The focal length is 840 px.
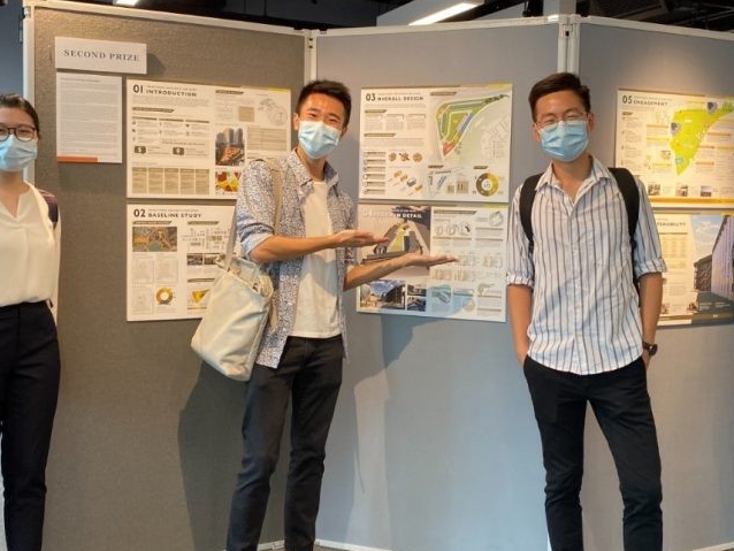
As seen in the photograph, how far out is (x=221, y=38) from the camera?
10.2 feet

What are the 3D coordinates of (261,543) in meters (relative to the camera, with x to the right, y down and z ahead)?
(-0.41, 1.06, 3.36)

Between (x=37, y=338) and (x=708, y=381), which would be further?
(x=708, y=381)

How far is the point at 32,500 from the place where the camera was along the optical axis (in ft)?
9.10

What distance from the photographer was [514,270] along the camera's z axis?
2.72m

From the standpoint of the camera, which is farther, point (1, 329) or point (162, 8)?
point (162, 8)

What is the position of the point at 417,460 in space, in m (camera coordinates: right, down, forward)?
(0.19, 0.71, 3.22)

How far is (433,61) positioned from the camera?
3089mm

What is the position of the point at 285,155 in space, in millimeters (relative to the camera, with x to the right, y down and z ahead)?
(-284, -423, 2962)

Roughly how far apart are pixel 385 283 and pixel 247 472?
86 cm

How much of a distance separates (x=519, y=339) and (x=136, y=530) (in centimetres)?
159

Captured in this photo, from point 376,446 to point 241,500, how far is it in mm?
627

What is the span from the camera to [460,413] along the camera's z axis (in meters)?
3.16

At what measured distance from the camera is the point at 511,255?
2738 millimetres

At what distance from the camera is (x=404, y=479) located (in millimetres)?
3245

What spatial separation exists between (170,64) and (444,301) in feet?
4.33

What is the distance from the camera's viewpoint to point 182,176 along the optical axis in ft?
10.1

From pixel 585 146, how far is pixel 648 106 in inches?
25.3

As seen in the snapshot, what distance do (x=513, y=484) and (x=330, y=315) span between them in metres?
0.96

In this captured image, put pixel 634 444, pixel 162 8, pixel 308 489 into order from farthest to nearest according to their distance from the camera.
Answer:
pixel 162 8 > pixel 308 489 > pixel 634 444

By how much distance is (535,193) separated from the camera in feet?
8.72

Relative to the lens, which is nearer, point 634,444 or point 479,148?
point 634,444

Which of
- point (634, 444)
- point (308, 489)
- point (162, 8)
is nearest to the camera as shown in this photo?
point (634, 444)
